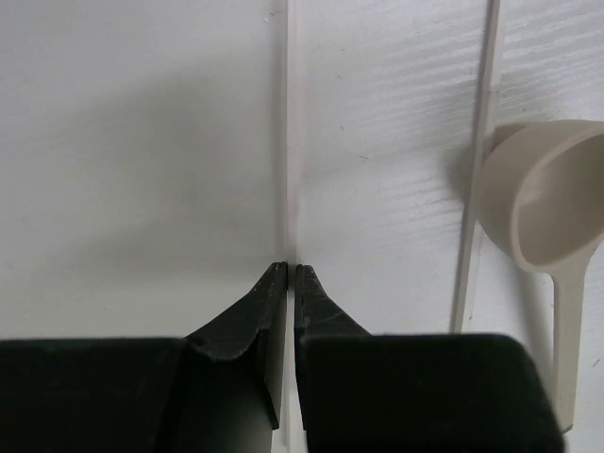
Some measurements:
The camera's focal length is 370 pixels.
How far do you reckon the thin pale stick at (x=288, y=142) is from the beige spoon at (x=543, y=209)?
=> Straight line: 9.4 cm.
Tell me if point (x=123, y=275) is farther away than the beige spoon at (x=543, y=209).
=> Yep
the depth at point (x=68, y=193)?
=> Roughly 14.5 cm from the viewpoint.
